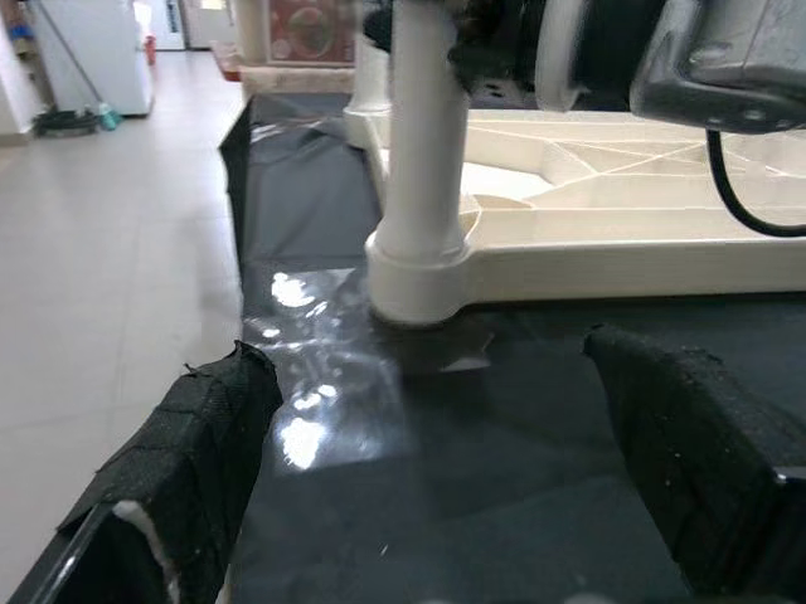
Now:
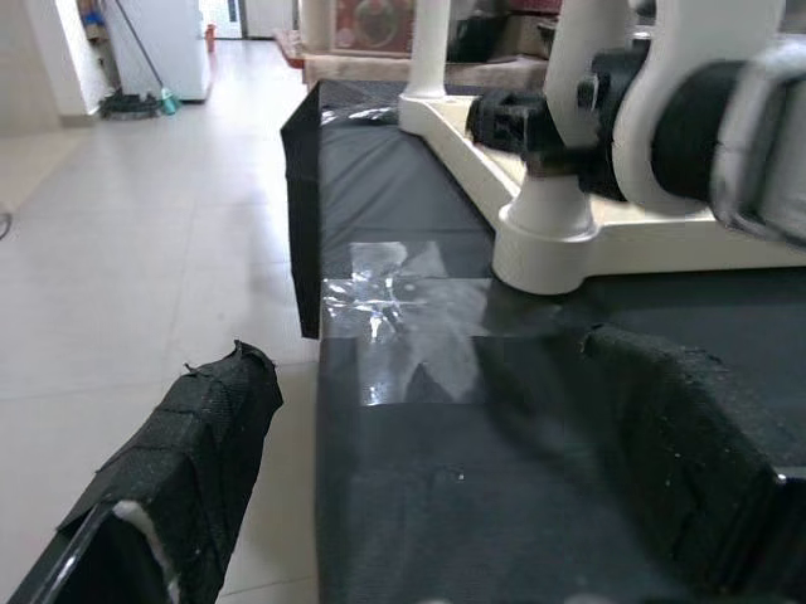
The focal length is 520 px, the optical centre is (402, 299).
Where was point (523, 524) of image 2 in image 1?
[435, 564]
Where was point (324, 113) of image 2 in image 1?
[255, 130]
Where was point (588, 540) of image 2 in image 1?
[500, 576]
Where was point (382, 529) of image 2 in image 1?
[288, 584]
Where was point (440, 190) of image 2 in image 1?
[370, 208]
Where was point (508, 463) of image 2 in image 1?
[423, 499]
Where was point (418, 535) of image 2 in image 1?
[326, 588]
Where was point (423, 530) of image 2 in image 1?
[332, 581]
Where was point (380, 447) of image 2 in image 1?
[292, 493]
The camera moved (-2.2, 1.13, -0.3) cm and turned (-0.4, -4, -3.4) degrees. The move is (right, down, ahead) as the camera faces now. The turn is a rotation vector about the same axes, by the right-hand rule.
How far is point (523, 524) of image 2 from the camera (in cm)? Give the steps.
Match in image 1: (435, 564)
Lens distortion: small
Corrected for the turn = (435, 564) rotated by (0.4, 4, 3.4) degrees = (456, 564)
Parallax in x = 456 − 523 = -67 px
Pixels from centre = 456 − 402 = 54 px
Depth = (focal length × move right − pixels from centre × move ahead) ÷ parallax = (520 × (-2.2) − 54 × (-0.3)) ÷ (-67) = (-1144 − (-16.2)) ÷ (-67) = -1127.8 ÷ (-67) = 16.8 cm
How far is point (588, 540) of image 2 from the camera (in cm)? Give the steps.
Match in image 1: (500, 576)
Lens distortion: small
Corrected for the turn = (500, 576) rotated by (0.4, 4, 3.4) degrees = (521, 582)
Parallax in x = 521 − 588 = -67 px
Pixels from centre = 521 − 402 = 119 px
Depth = (focal length × move right − pixels from centre × move ahead) ÷ parallax = (520 × (-2.2) − 119 × (-0.3)) ÷ (-67) = (-1144 − (-35.7)) ÷ (-67) = -1108.3 ÷ (-67) = 16.5 cm
